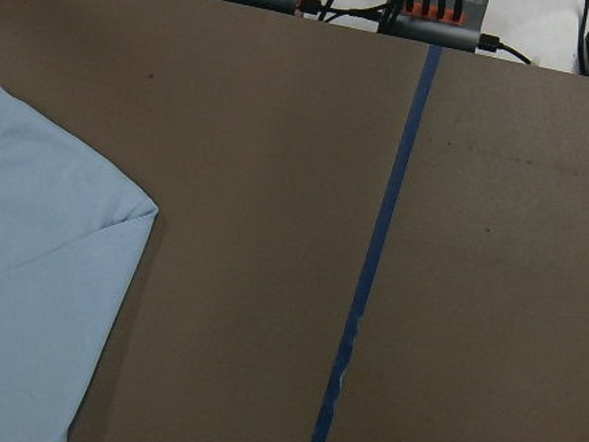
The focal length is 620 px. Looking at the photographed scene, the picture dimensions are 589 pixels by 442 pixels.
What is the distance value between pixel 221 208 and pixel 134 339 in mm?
116

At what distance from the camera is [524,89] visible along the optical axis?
1.525 ft

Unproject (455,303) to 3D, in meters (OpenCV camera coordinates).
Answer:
(0.115, 0.059, 0.431)

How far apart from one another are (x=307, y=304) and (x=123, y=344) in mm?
137

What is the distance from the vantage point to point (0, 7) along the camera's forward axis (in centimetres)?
55.7

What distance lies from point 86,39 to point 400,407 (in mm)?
389

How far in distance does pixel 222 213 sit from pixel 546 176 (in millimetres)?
244

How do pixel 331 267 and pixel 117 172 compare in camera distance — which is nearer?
pixel 331 267

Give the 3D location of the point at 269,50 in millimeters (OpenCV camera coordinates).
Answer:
(-19, -137, 508)

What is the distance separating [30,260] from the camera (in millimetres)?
491

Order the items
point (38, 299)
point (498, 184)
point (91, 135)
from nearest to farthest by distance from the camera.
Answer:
point (498, 184)
point (38, 299)
point (91, 135)

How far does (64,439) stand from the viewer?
0.448 metres

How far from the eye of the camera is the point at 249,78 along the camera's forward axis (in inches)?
19.84

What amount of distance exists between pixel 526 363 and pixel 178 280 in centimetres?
25.8

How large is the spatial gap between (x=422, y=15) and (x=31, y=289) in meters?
0.408

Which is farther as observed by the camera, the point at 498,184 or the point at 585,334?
the point at 498,184

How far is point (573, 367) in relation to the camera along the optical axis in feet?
1.336

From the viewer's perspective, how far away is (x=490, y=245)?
438mm

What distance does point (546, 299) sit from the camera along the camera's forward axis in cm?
42.2

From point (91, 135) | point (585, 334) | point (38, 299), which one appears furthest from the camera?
point (91, 135)

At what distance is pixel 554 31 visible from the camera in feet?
1.902

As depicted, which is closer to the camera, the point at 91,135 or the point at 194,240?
the point at 194,240

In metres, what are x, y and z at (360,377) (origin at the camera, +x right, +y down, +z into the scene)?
(0.046, 0.110, 0.428)
